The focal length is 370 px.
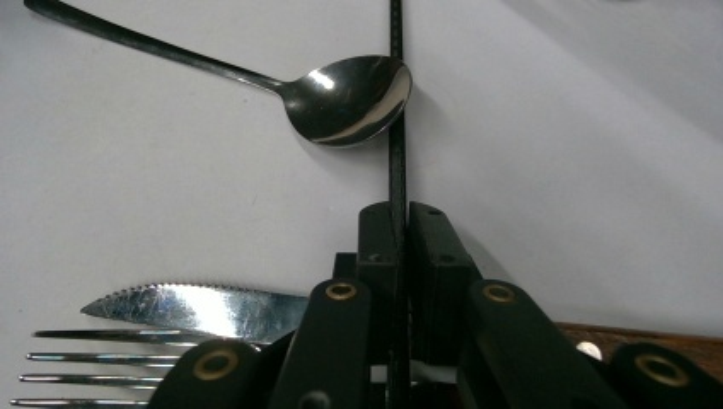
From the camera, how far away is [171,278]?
0.117 meters

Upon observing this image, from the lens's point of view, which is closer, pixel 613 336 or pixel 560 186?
pixel 613 336

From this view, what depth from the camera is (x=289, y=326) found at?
4.04 inches

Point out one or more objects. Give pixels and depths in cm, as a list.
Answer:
- knife (202, 309): 10.9 cm

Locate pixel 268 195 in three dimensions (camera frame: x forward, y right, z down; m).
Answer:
(0.124, -0.031, -0.003)

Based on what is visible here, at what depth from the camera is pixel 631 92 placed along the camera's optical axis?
12.5 cm

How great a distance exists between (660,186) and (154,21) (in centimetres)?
20.2

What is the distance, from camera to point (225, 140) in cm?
13.4

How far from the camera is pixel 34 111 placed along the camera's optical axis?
0.485 feet

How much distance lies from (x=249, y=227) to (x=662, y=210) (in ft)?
0.419

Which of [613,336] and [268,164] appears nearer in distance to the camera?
[613,336]

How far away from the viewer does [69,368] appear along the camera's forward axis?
0.109m

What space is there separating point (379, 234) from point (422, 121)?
0.060 meters

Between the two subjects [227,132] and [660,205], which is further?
[227,132]

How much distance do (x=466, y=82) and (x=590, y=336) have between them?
0.300ft

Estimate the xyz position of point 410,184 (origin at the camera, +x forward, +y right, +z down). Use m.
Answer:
(0.121, 0.016, -0.006)

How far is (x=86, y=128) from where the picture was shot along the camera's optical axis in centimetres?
14.2

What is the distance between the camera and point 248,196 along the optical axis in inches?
4.91
